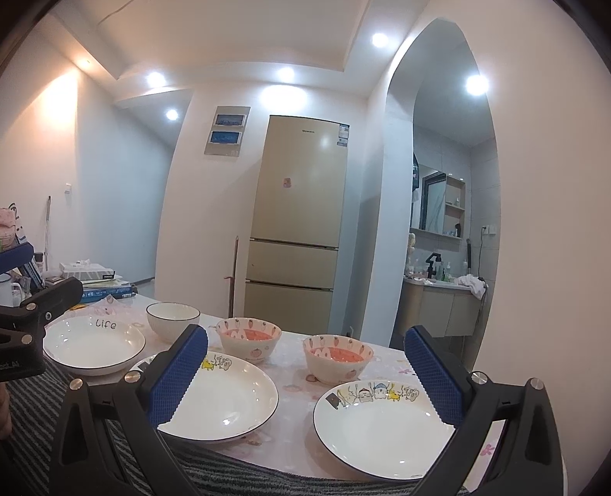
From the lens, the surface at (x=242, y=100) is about 1.82 m away.
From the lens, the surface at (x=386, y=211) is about 1.47 m away.
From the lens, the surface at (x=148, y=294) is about 2.77 m away.
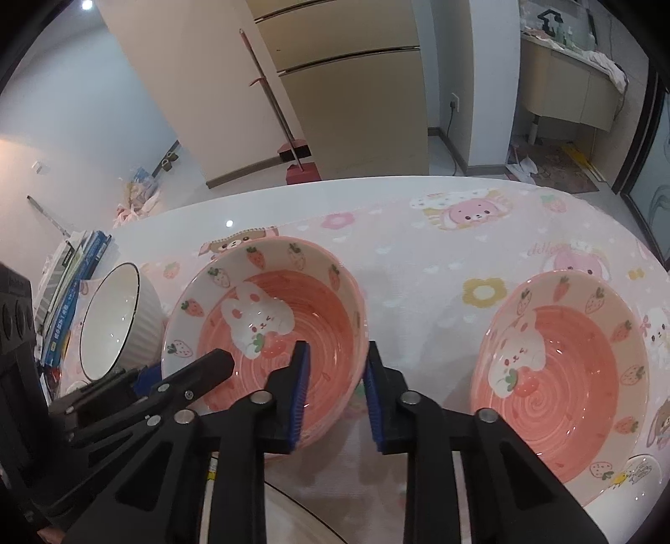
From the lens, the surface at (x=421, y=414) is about 0.07 m away.
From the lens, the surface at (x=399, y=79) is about 0.69 m away.
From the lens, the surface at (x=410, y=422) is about 0.07 m away.
